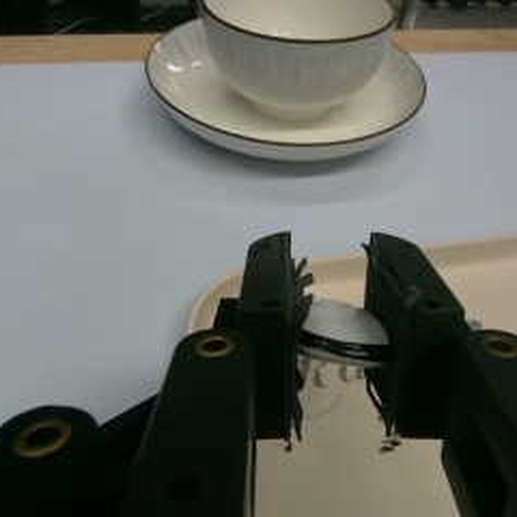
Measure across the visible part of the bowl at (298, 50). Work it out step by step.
Real span ~ 9.5 cm
Opposite edges: (214, 60), (380, 60)
Span in pixels = 380 - 214 = 166 px
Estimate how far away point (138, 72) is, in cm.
34.9
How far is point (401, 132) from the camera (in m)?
0.323
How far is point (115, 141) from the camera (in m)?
0.290
